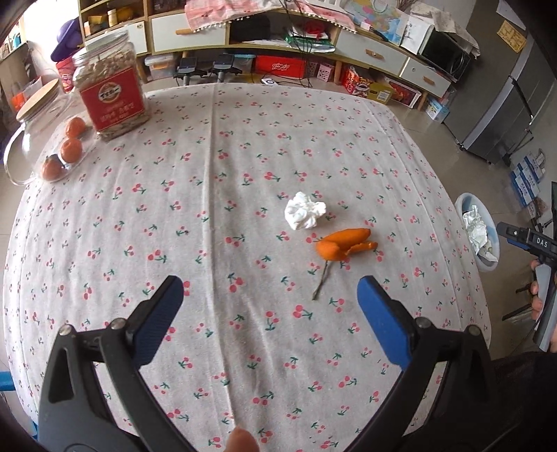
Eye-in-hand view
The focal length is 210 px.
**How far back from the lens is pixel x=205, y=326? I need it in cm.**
15.6

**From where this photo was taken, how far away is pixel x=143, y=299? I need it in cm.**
15.7

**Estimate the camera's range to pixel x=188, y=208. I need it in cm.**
20.4

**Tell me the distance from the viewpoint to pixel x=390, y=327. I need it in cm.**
7.0

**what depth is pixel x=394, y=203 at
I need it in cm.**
25.1

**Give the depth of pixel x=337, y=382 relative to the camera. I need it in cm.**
14.5

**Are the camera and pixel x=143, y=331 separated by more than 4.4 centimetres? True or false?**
true

